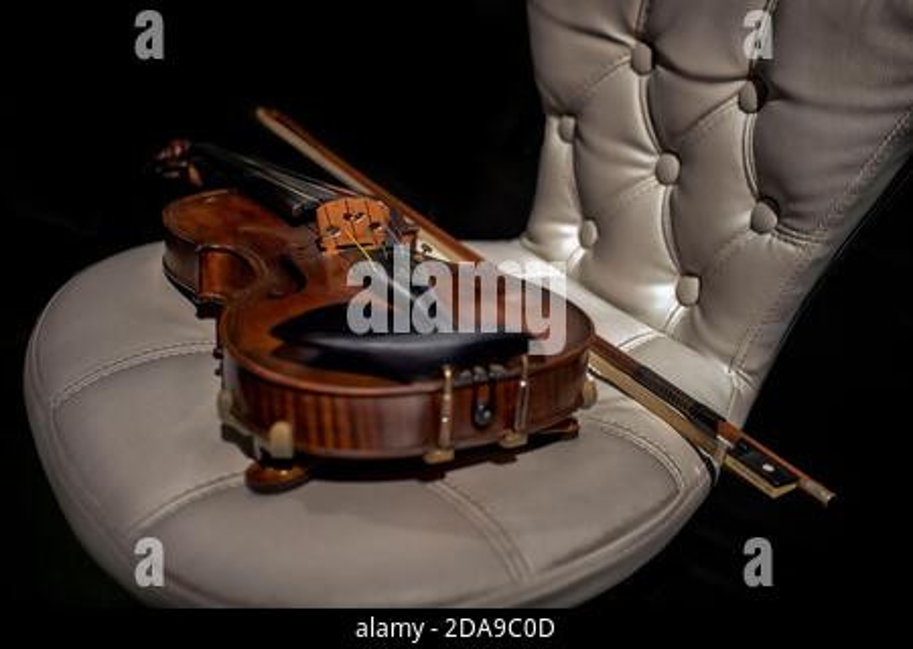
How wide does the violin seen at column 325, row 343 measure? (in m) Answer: Roughly 0.194 m
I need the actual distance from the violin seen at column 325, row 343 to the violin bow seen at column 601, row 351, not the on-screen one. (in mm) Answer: Roughly 250 mm
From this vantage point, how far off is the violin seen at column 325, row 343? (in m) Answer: Roughly 0.791 m
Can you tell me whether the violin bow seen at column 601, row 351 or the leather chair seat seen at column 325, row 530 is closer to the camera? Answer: The leather chair seat
